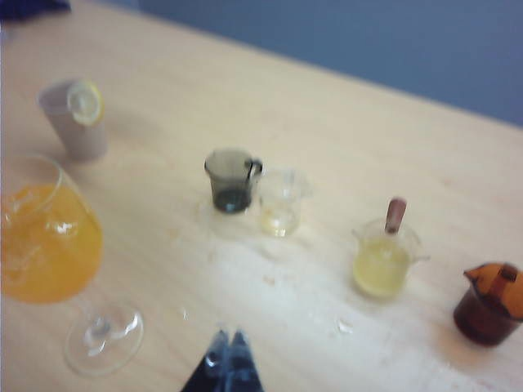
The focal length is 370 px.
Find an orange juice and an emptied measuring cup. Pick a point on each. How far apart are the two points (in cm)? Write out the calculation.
Orange juice: at (51, 232), depth ~ 23.4 cm
Emptied measuring cup: at (489, 310), depth ~ 32.9 cm
Offset in the image plane ~ 34.0 cm
Depth offset = 32.9 - 23.4 = 9.5 cm
Total distance = sqrt(offset in the image plane**2 + depth offset**2) = sqrt(34.0**2 + 9.5**2) = 35.3 cm
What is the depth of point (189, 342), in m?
0.36
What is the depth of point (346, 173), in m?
0.54
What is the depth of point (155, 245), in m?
0.44
